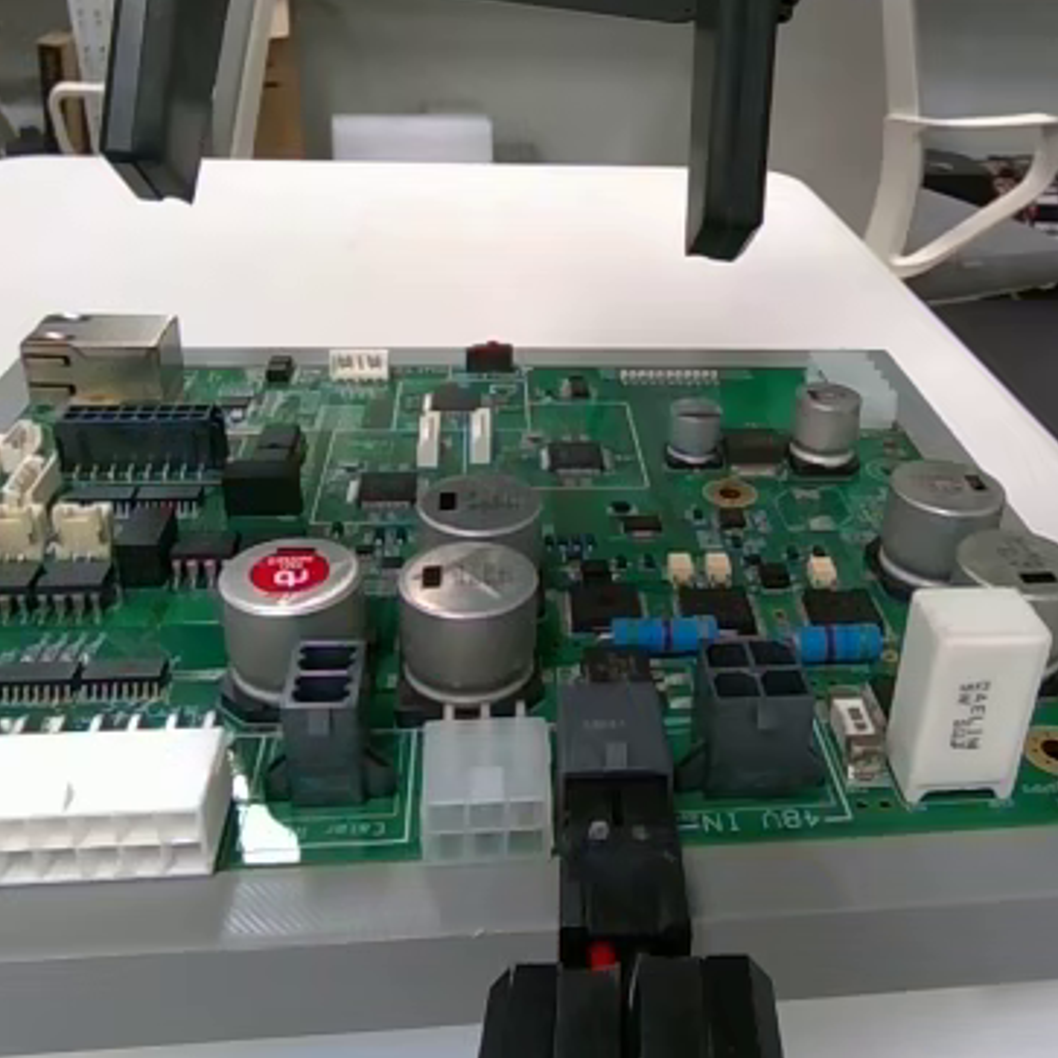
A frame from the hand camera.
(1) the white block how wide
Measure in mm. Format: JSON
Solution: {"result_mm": 16}
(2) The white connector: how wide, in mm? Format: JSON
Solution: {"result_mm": 14}
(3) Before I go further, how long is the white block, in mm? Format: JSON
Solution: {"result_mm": 26}
